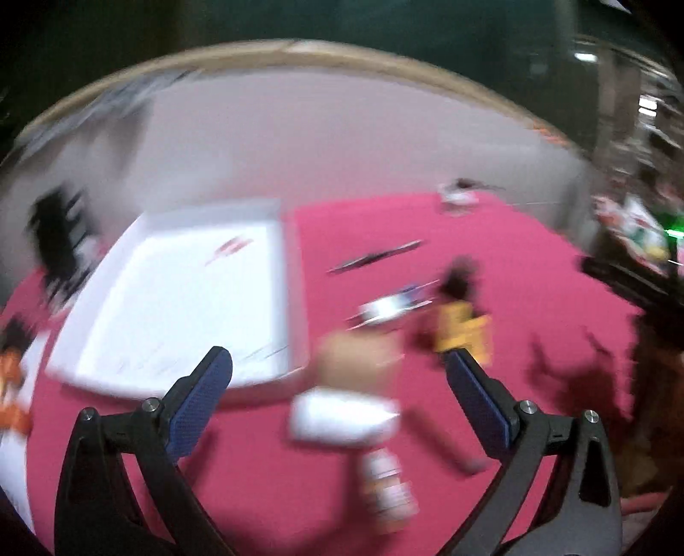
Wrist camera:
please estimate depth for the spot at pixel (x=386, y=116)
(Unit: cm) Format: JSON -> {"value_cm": 42.6}
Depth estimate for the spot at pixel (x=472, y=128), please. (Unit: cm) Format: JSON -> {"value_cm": 52.0}
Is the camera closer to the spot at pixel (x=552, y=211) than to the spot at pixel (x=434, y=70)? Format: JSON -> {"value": false}
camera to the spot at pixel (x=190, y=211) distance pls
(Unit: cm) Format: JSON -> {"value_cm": 36.2}
